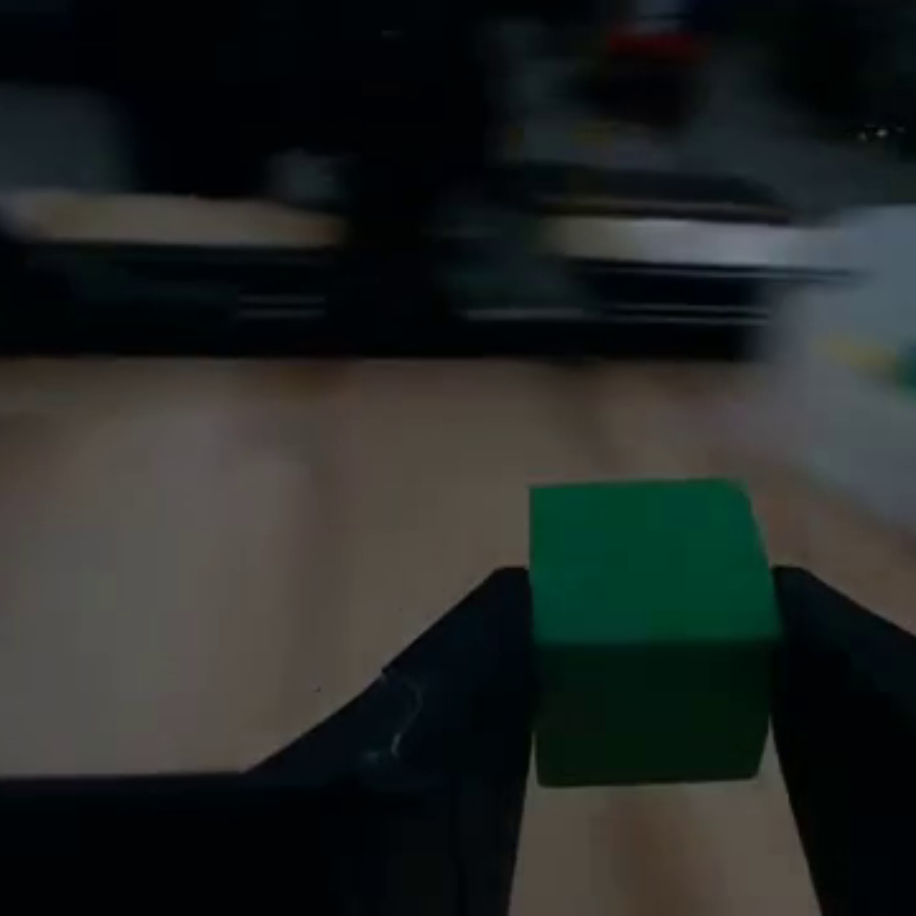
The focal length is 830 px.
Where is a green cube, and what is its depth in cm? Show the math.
Location: (652, 583)
Edges: (649, 481), (661, 781)
Apparent size = √((661 − 649)² + (781 − 481)²) = 300 px
True size ≈ 3.9 cm
Depth = focal length × true size ÷ apparent size = 830 × 3.9 ÷ 300 = 10.8 cm
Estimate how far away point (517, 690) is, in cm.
8.5
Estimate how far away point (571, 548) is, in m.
0.103
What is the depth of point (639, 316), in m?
0.396
